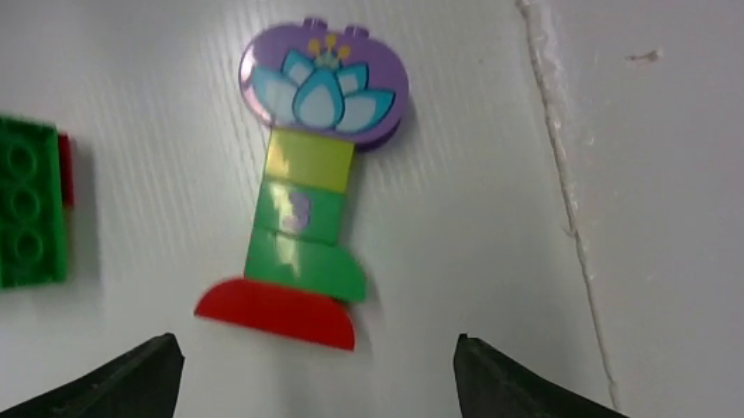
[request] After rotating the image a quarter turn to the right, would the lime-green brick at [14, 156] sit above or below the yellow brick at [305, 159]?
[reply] Above
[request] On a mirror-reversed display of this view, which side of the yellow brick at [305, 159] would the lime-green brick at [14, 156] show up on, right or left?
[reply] Right
